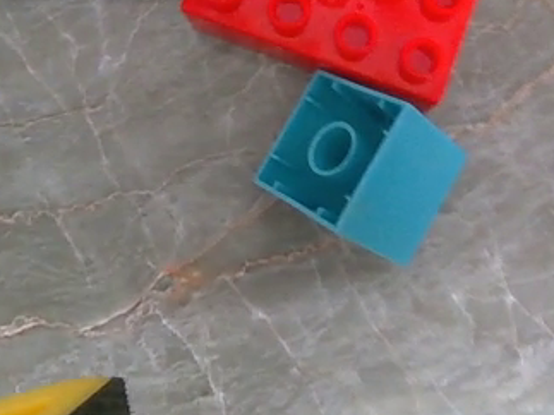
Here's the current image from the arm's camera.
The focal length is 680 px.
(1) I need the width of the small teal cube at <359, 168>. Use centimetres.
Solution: ~4.1 centimetres
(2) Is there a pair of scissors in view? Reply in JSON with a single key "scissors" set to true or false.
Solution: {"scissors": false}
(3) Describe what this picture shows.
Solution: A hollow blue toy block lies tipped on a veined grey stone-look surface beside a red studded block, with a yellow and black object partly in view at the lower left corner.
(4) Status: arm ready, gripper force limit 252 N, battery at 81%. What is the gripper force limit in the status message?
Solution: 252 N
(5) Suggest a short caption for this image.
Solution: Toy blocks on a marbled grey surface
